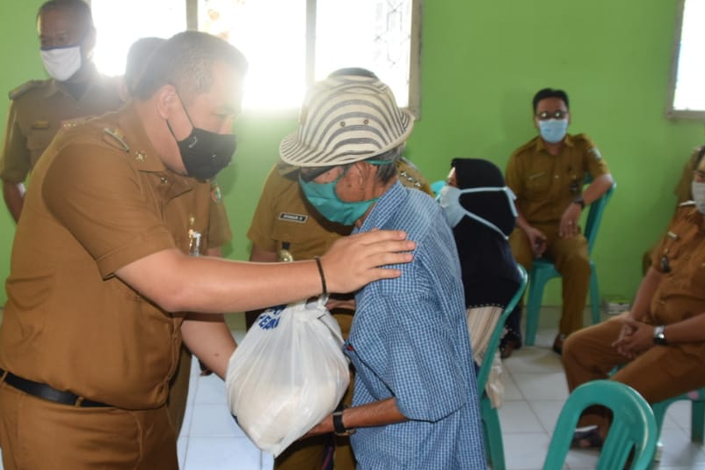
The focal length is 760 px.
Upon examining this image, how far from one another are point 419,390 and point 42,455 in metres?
0.79

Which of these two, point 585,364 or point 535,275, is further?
point 535,275

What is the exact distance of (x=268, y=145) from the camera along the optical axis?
5071 mm

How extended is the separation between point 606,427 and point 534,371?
1.01 meters

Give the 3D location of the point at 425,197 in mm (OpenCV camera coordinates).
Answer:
(150, -78, 1615)

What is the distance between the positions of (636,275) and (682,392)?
2595 millimetres

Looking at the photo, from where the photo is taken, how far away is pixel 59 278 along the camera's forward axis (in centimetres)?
150

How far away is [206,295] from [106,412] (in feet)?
1.32

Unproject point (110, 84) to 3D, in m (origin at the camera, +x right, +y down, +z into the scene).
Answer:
(-1.04, -0.65, 3.19)

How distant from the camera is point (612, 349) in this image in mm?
3322

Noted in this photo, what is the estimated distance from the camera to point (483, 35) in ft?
17.0

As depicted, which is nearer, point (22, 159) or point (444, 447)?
point (444, 447)

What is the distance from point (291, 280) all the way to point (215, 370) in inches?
24.2

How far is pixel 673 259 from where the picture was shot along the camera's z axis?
132 inches

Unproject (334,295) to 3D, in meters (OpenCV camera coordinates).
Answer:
(-0.04, 0.14, 1.82)

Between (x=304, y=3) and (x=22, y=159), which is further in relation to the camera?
(x=304, y=3)

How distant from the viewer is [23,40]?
479 cm

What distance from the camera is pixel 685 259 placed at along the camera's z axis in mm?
3249

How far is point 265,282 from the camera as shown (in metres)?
1.42

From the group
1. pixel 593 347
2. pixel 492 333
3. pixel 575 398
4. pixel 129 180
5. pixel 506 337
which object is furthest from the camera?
pixel 506 337

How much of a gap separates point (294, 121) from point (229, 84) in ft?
11.6

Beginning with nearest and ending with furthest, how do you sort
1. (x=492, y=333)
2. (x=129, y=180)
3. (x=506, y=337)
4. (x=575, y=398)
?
(x=129, y=180)
(x=575, y=398)
(x=492, y=333)
(x=506, y=337)

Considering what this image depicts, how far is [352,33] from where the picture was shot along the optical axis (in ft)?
16.6
